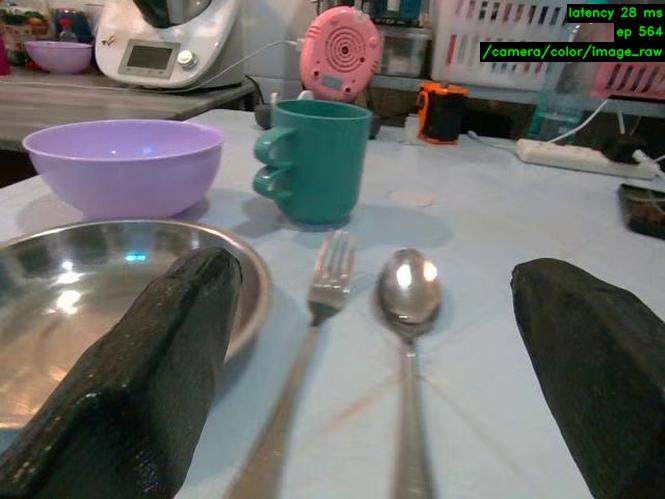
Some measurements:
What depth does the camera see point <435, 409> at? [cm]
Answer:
19.0 cm
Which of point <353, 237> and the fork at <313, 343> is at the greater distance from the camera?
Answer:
point <353, 237>
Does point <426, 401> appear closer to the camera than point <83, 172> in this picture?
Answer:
yes
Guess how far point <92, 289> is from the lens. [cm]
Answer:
23.5 cm
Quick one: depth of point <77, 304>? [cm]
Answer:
22.5 cm
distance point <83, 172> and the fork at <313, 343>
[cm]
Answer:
18.5 cm
